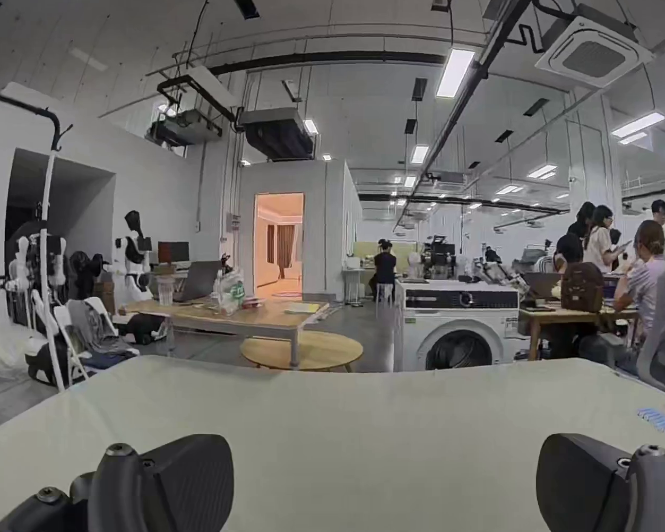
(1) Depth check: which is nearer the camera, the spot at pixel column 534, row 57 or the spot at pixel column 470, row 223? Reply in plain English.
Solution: Out of the spot at pixel column 534, row 57 and the spot at pixel column 470, row 223, closest to the camera is the spot at pixel column 534, row 57.
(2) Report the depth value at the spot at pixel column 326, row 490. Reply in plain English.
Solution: The camera is separated from the spot at pixel column 326, row 490 by 0.4 metres.
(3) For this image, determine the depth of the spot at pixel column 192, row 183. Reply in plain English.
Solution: The camera sees the spot at pixel column 192, row 183 at a depth of 5.8 metres.
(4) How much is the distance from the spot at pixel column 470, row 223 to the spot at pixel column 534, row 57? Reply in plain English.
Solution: The vector from the spot at pixel column 470, row 223 to the spot at pixel column 534, row 57 has a length of 4.5 metres.
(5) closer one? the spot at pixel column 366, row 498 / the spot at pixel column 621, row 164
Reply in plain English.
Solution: The nearer to the camera, of the spot at pixel column 366, row 498 and the spot at pixel column 621, row 164, is the spot at pixel column 366, row 498.
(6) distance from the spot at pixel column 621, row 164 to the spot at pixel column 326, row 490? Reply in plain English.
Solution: The straight-line distance between the spot at pixel column 621, row 164 and the spot at pixel column 326, row 490 is 8.2 metres.
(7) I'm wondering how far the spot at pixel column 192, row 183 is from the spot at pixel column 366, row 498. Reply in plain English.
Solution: From the spot at pixel column 366, row 498 to the spot at pixel column 192, row 183 it is 6.5 metres.
